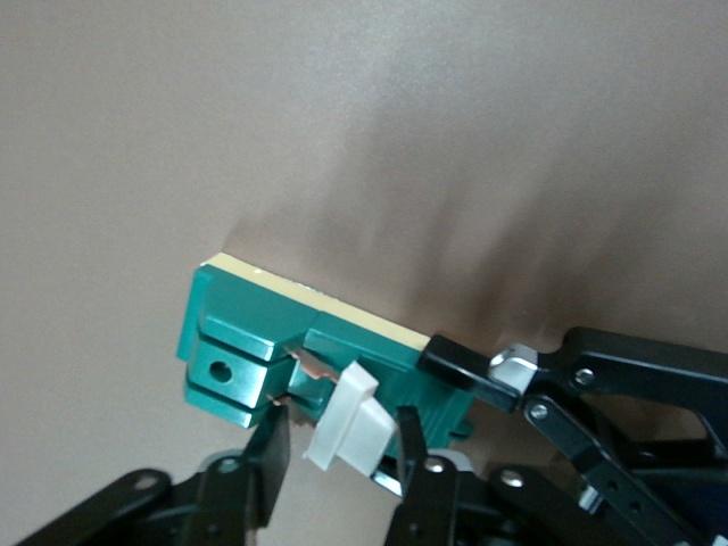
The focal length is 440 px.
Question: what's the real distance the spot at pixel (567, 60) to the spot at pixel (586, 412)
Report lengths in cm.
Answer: Looks like 12.2 cm.

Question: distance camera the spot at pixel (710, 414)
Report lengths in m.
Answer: Somewhere near 0.131 m.

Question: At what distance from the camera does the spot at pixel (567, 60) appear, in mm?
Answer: 150 mm or so.

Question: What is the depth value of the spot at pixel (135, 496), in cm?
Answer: I'd say 10.4 cm.

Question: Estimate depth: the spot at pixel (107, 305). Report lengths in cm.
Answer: I'd estimate 21.1 cm.

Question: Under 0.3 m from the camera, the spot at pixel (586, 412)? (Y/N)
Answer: Y

